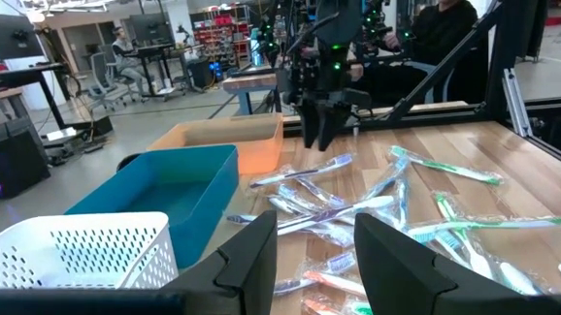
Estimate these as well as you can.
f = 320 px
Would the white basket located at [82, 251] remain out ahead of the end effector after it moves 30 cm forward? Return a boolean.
false
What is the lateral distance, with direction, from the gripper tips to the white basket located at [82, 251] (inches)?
left by 10 in
